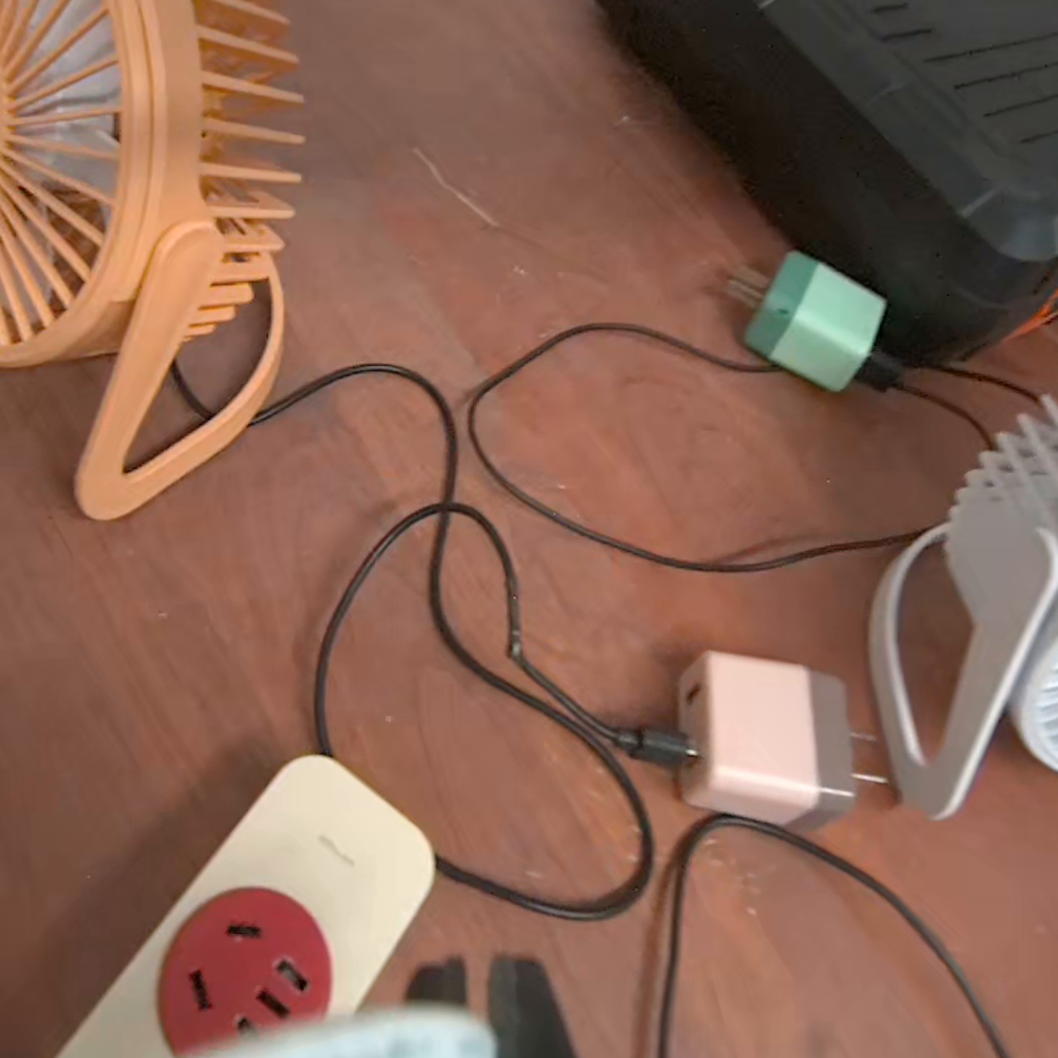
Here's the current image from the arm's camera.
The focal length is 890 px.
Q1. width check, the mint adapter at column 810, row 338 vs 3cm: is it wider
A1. Yes.

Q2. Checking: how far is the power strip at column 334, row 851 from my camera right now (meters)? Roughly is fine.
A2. 0.21m.

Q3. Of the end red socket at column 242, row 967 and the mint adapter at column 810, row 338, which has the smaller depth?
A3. The end red socket.

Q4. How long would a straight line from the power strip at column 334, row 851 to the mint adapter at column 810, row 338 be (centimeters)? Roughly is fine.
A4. 25cm.

